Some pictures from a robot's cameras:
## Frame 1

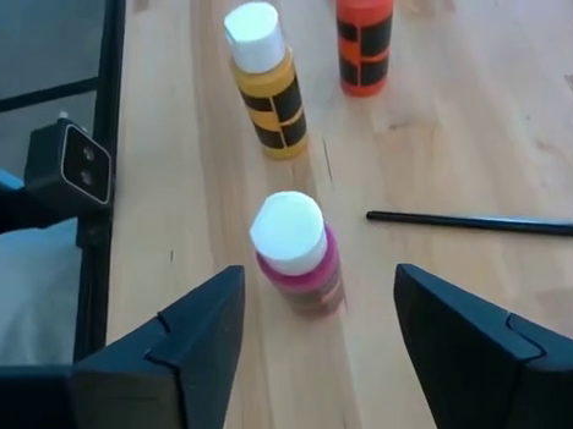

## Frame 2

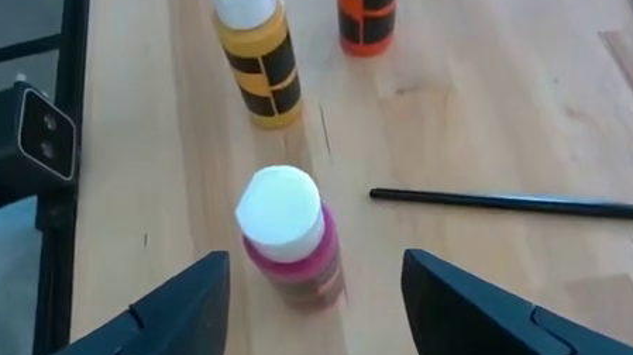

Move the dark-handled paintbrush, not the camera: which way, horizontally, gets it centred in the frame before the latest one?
Left.
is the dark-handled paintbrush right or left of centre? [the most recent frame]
Right.
